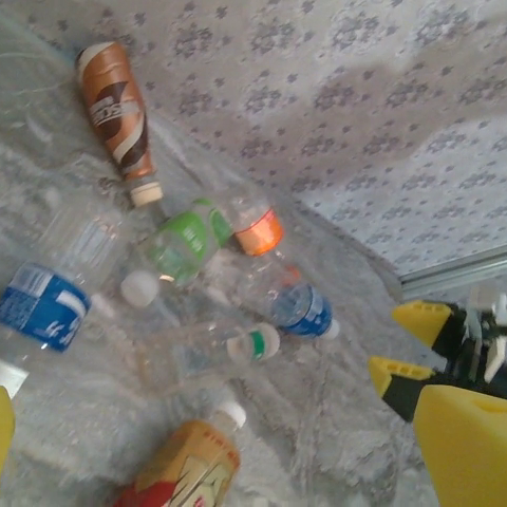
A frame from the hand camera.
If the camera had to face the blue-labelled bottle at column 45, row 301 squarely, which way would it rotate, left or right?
left
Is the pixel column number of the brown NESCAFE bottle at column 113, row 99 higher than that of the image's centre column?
no
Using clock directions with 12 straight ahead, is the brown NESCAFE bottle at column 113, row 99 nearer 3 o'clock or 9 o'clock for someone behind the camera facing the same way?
9 o'clock
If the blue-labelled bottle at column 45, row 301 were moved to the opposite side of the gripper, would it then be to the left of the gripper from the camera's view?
no
